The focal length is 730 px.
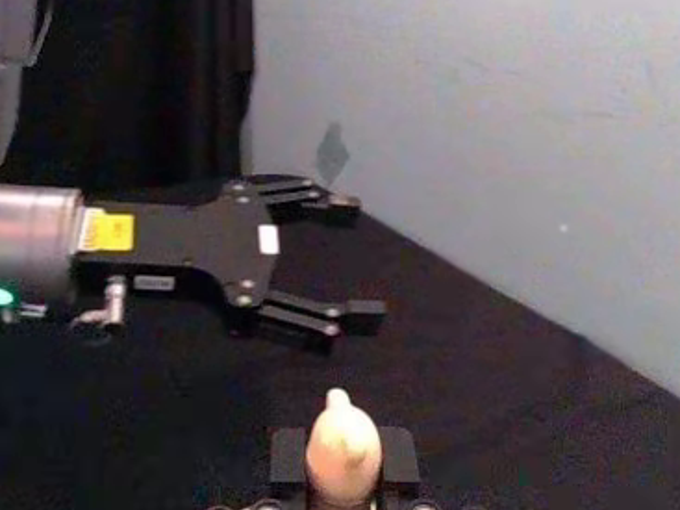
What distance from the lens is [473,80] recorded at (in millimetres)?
620

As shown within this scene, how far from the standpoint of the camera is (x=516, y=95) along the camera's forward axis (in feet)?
1.914

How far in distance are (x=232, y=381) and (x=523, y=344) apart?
0.218 meters

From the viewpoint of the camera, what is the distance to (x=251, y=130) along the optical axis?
3.292 feet

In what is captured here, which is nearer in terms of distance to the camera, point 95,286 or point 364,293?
point 95,286

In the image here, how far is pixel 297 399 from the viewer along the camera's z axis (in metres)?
0.475

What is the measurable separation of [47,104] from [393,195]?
1.513 feet

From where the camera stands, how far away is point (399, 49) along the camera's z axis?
698 millimetres

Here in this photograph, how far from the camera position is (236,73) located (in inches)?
37.50

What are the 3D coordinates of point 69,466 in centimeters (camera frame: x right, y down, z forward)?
(-15.0, 11.7, 40.1)

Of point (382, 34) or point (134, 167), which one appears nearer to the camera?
point (382, 34)

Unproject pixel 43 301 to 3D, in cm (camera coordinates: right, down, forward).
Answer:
(-14.1, 2.2, 34.2)

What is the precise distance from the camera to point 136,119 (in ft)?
3.121

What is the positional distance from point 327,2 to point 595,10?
0.354 m

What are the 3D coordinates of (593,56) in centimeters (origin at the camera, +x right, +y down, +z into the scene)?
(17.9, -14.1, 51.6)

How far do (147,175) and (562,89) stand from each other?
61.6cm

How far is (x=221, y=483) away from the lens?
40.0cm

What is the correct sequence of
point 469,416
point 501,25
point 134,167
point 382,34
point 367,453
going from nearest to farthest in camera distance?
point 367,453 → point 469,416 → point 501,25 → point 382,34 → point 134,167

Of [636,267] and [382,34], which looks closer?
[636,267]

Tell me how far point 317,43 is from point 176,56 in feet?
0.736

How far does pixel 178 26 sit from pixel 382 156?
1.184 ft

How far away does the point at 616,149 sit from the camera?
1.689ft

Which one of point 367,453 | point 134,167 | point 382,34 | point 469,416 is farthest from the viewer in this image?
point 134,167
